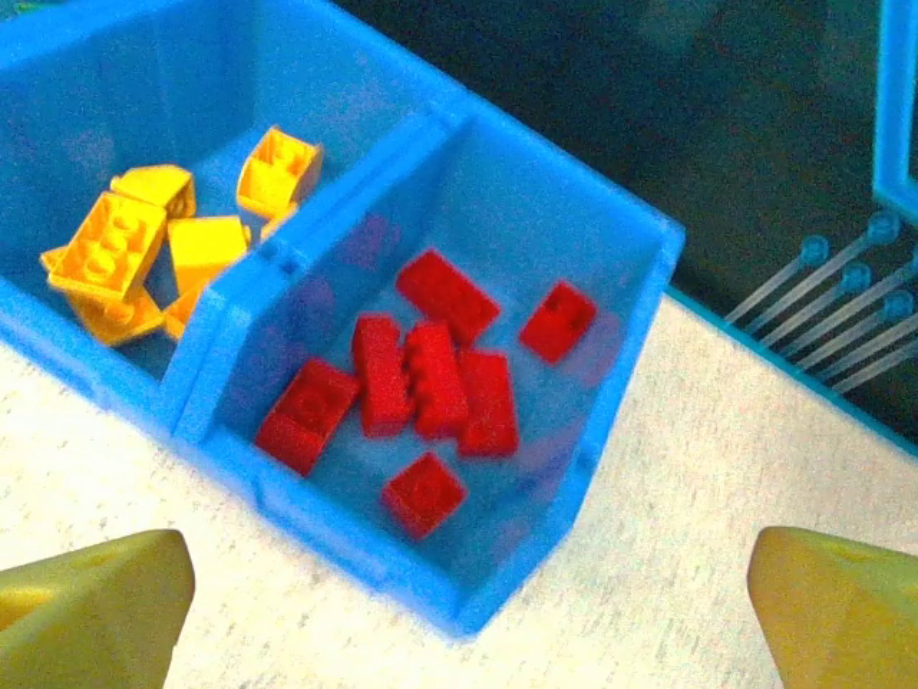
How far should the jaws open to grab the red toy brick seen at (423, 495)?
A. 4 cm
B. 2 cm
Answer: A
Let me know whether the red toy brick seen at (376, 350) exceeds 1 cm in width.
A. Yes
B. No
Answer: A
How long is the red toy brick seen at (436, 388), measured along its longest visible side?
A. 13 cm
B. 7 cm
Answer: B
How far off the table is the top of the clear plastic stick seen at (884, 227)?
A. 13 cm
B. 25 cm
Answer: A
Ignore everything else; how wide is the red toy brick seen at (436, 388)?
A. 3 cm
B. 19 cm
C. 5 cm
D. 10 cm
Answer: A
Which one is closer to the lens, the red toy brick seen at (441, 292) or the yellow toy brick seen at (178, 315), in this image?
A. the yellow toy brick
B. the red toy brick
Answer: A
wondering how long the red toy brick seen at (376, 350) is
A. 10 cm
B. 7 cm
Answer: B
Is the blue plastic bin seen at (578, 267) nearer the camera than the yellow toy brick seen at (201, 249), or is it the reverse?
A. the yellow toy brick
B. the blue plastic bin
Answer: A
